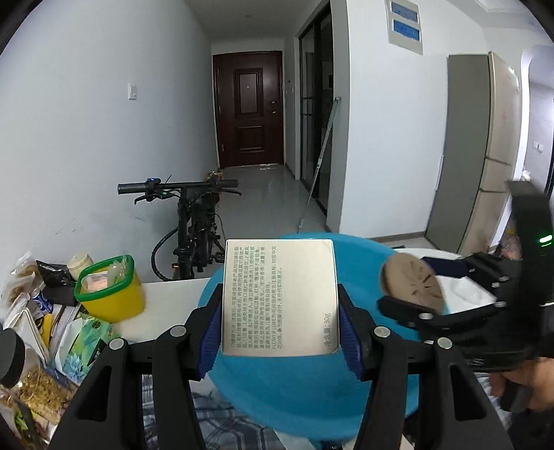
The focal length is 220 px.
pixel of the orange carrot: Not in view.
square white carton visible: Yes.
